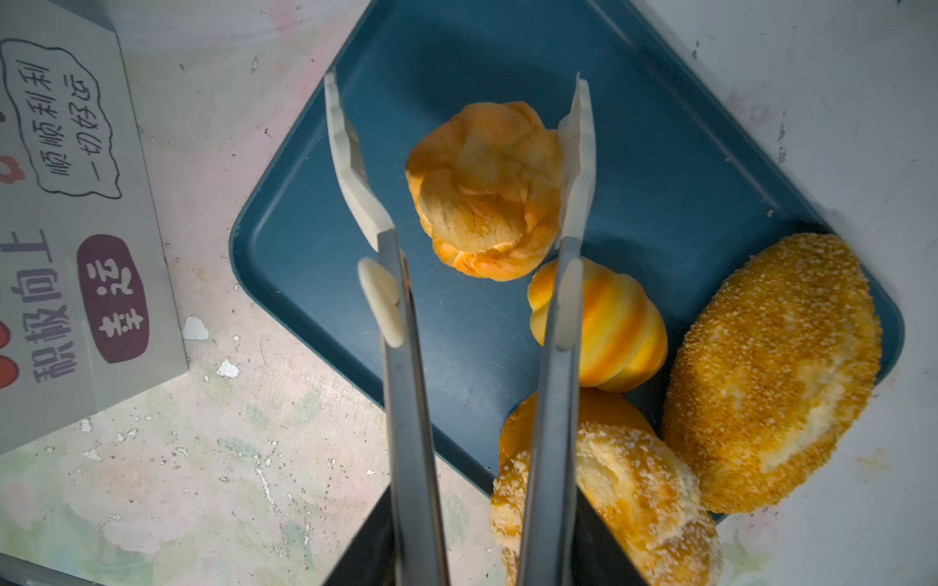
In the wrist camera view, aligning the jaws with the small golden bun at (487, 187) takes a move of 6 millimeters right and 68 millimeters up.
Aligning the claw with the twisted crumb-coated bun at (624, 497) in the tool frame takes 71 millimeters right and 58 millimeters down.
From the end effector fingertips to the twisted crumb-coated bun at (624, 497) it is 100 millimeters.
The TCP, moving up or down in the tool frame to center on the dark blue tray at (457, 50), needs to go 126 millimeters up.
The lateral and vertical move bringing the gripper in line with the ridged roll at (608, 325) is 72 millimeters right and 1 millimeter up.
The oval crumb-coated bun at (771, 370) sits 170 millimeters from the camera.
